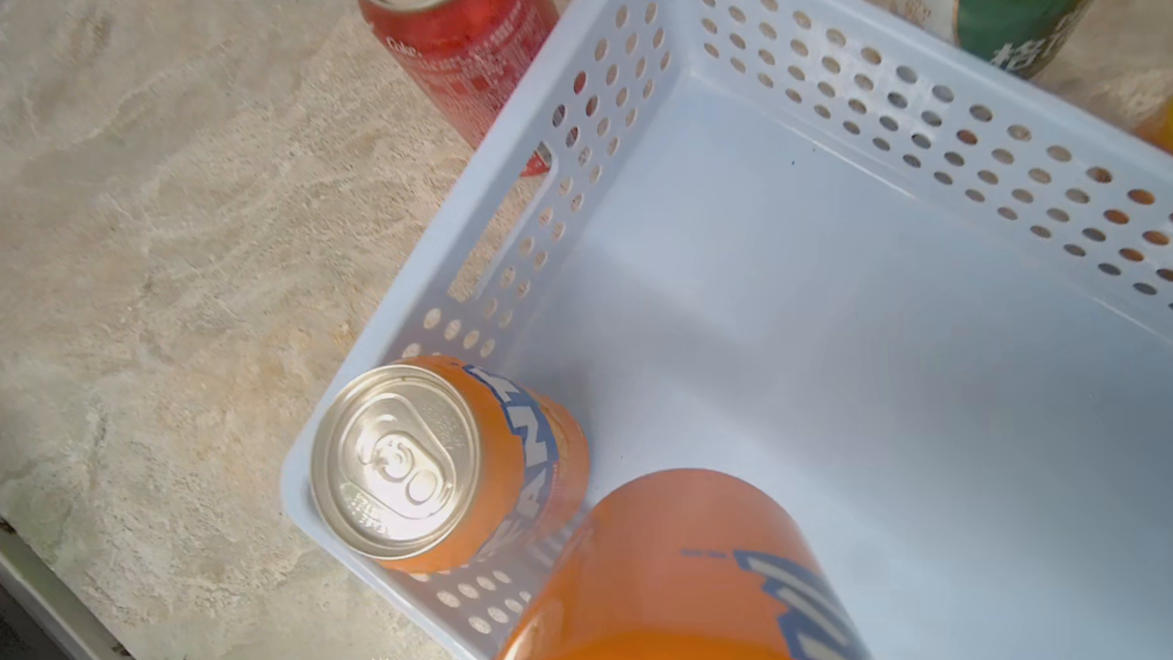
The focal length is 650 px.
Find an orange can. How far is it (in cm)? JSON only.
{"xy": [450, 461], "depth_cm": 19.3}
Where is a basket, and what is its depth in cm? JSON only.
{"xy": [1151, 457], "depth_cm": 26.9}
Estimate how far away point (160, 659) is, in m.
0.33
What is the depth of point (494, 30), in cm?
23.3
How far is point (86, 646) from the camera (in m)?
0.33
